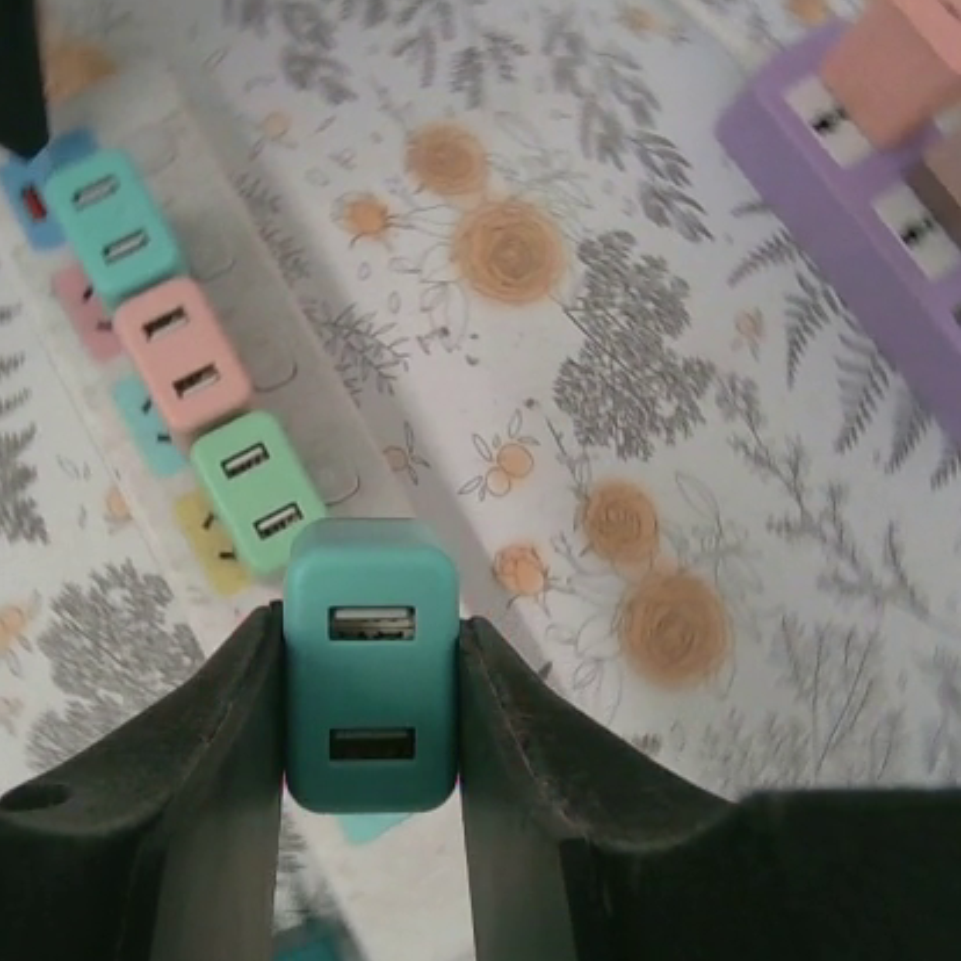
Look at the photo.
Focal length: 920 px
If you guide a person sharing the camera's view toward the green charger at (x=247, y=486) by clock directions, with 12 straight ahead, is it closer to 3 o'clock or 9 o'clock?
9 o'clock
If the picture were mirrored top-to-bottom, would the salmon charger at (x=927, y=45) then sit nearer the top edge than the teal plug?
No
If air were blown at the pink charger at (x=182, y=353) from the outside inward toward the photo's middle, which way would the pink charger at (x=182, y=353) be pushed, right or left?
Right
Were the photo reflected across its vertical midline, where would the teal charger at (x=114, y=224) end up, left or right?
Right
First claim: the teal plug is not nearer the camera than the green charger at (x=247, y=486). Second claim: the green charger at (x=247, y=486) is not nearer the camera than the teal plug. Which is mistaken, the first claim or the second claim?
The first claim
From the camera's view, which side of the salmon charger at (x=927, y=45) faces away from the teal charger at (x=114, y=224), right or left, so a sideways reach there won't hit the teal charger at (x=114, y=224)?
Right
